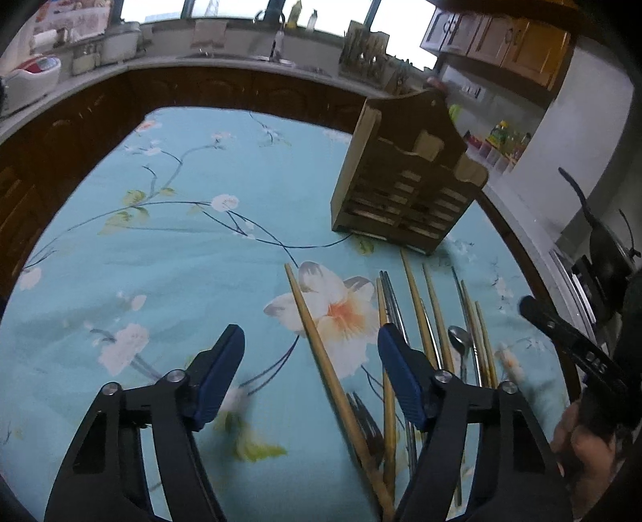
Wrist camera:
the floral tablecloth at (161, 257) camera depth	0.19 m
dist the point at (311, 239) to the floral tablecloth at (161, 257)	0.15 m
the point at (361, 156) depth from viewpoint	0.21 m
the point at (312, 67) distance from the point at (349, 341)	1.59 m
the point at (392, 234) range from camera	0.28 m
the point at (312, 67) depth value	1.17 m
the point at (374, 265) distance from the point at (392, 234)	0.05 m
